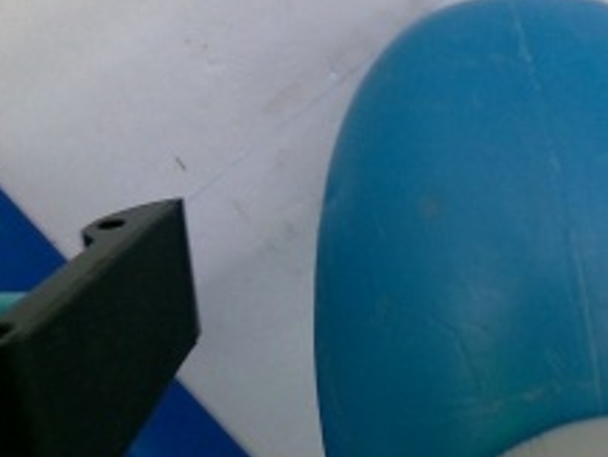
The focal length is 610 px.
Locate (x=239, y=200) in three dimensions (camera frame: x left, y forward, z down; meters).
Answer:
(0.022, 0.230, -0.010)

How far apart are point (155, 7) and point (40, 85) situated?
1.95 inches

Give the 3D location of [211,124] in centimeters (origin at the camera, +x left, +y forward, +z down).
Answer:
(3.1, 22.3, -3.7)

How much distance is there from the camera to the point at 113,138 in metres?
0.231

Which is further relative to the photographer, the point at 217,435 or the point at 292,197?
the point at 217,435

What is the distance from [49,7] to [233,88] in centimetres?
6.5

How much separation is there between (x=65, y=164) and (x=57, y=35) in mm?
45

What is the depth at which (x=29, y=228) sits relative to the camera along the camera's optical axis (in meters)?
0.241

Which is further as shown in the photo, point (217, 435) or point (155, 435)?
point (217, 435)

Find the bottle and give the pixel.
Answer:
[542,264]

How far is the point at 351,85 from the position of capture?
0.211 meters

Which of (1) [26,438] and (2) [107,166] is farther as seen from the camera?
(2) [107,166]

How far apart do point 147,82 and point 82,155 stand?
3.6 centimetres

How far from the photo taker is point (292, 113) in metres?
0.217

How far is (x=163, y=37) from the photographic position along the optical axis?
21.7cm

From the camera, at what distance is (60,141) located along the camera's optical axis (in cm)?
23.4

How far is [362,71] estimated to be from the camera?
0.685ft

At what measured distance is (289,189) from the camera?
226mm
